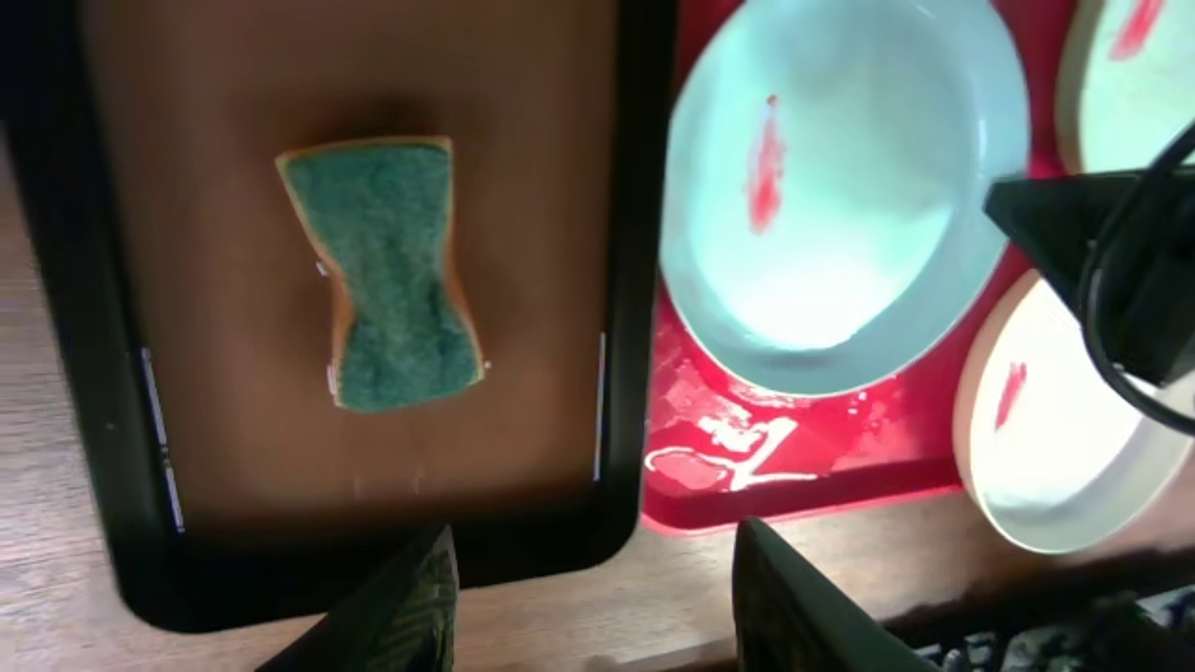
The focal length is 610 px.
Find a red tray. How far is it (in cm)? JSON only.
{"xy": [760, 454], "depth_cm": 31.6}
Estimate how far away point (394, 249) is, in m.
0.203
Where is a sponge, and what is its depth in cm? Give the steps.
Pixel: (366, 185)
Endpoints: (361, 141), (402, 405)
Size in the image = √((402 - 361)² + (405 - 141)²) = 267 px
True size ≈ 9.2 cm
Depth = focal length × true size / size in the image = 610 × 9.2 / 267 = 21.0 cm
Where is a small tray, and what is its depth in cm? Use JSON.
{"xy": [206, 581], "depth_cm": 23.7}
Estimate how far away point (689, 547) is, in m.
0.322
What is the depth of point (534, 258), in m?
0.247
